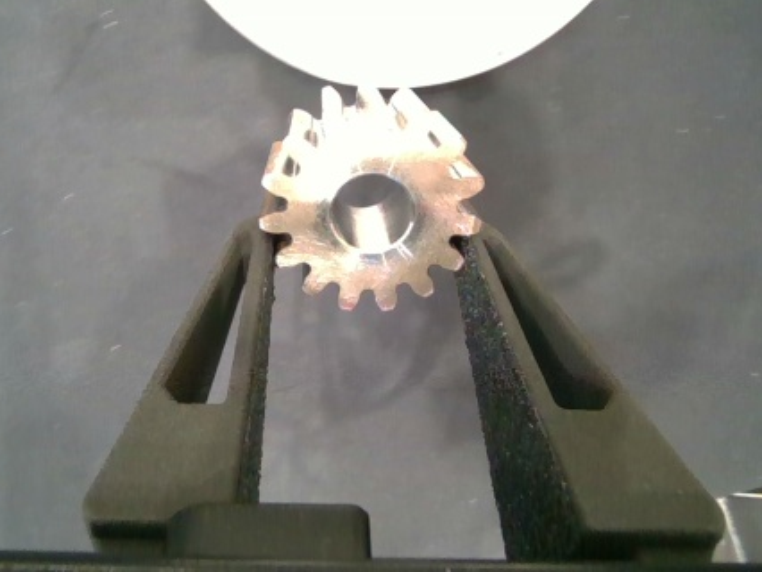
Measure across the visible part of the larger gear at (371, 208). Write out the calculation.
Real size ≈ 3.8 cm
Opposite edges: (368, 287), (376, 89)
Size in pixels = sqrt((376 - 368)^2 + (287 - 89)^2) = 198 px
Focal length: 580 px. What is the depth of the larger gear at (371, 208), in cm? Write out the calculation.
Depth = focal length * real size / size in pixels = 580 * 3.8 / 198 = 11.1 cm
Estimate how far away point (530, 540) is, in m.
0.078
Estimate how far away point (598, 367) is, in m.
0.083
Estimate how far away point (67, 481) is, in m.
0.235
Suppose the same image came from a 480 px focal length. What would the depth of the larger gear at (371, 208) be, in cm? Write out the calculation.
Depth = focal length * real size / size in pixels = 480 * 3.8 / 198 = 9.2 cm
